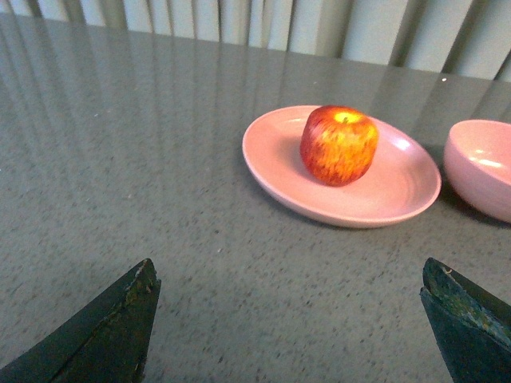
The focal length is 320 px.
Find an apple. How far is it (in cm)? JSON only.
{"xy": [339, 145], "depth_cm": 27.1}
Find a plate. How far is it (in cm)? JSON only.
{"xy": [271, 152], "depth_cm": 34.0}
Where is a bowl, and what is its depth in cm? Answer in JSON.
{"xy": [481, 167], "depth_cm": 26.4}
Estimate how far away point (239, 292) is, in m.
0.221
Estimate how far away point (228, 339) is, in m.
0.196
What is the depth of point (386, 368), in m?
0.192
